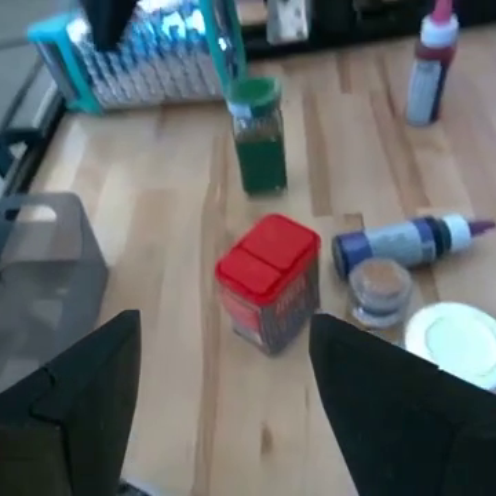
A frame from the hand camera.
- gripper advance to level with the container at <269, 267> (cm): 17
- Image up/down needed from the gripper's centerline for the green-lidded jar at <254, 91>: up
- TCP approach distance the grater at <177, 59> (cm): 43
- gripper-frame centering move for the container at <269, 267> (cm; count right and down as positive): (4, 5)
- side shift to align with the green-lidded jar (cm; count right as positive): 4
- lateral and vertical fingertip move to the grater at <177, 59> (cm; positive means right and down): (-2, -9)
